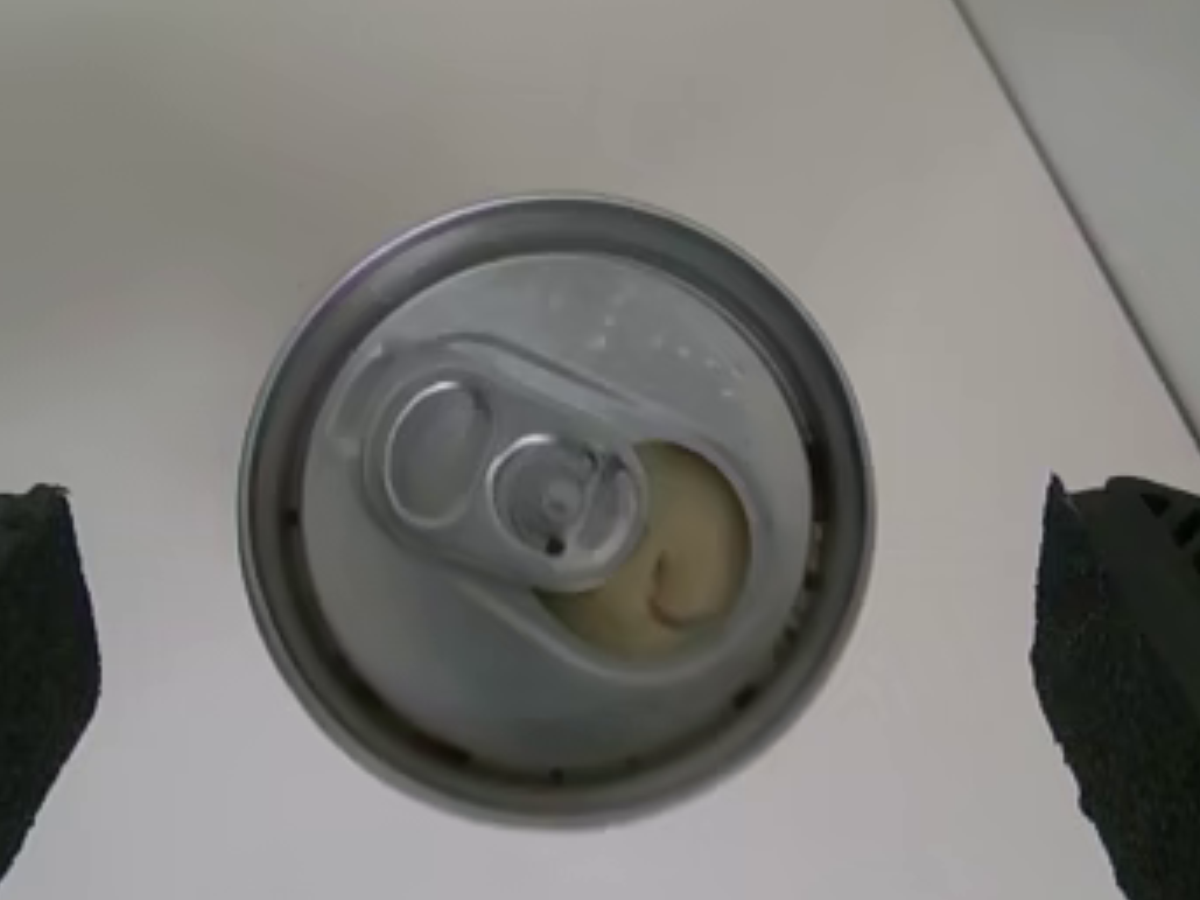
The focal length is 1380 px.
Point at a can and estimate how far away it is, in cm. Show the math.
Position in the image: (558, 464)
Edge pixels: (243, 509), (872, 509)
Apparent size = 872 − 243 = 629 px
True size ≈ 12.1 cm
Distance = focal length × true size / apparent size = 1380 × 12.1 / 629 = 26.5 cm
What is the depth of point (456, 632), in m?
0.259
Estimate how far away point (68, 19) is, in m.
0.268
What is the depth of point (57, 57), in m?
0.267
